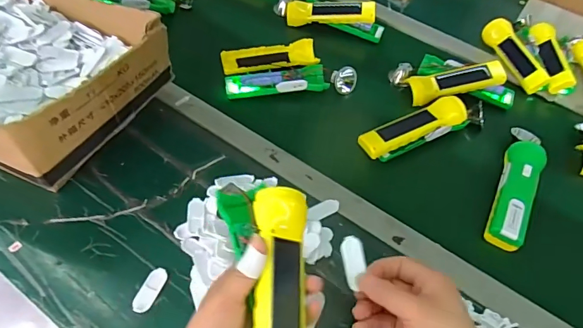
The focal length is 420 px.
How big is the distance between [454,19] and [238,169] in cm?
72.5

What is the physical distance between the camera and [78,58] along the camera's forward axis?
54.1 centimetres

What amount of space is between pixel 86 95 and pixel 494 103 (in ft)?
2.11

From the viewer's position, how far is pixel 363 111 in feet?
2.34

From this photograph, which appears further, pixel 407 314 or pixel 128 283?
pixel 128 283

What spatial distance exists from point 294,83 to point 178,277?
0.35 m

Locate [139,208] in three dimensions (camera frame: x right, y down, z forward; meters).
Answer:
(-0.192, 0.056, 0.527)

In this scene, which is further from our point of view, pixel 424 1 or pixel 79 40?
pixel 424 1

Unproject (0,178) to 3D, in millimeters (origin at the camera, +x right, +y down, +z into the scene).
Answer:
(-383, 19, 549)

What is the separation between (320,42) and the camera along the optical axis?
82.0cm

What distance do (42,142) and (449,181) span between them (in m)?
0.57

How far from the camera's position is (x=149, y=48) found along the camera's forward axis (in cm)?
47.7

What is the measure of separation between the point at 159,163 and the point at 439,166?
0.44 m

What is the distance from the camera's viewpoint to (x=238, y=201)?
397mm

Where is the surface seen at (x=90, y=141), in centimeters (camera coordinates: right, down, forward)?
(-22.0, -2.5, 45.5)

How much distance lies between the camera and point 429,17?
40.13 inches

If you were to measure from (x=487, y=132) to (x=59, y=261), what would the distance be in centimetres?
65.7

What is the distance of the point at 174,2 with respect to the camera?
82.3 centimetres

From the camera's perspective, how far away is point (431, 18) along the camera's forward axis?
101.7 centimetres

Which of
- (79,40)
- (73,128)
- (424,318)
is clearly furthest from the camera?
(79,40)

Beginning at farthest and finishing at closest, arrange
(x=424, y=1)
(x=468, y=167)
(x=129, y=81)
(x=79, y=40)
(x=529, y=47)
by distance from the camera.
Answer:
(x=424, y=1) → (x=529, y=47) → (x=468, y=167) → (x=79, y=40) → (x=129, y=81)

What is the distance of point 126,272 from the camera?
0.48m

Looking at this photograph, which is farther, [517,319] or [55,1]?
[55,1]
